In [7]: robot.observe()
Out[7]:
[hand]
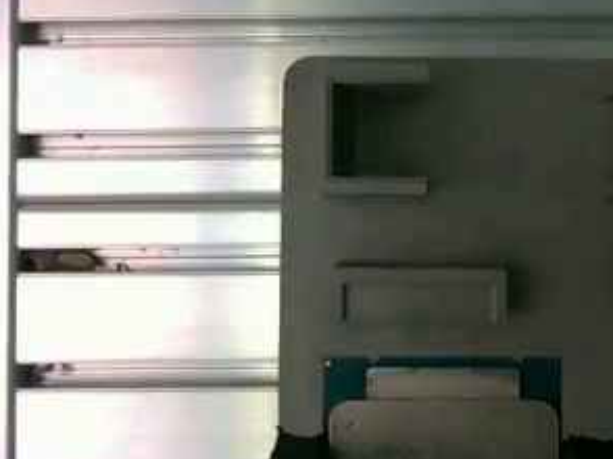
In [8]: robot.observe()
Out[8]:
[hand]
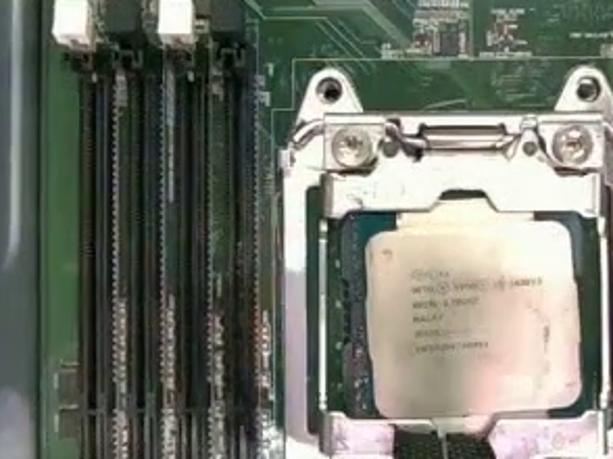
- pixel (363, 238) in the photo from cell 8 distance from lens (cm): 17.6
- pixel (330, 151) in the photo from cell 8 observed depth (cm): 17.6
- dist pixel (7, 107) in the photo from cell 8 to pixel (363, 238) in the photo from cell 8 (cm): 7.9
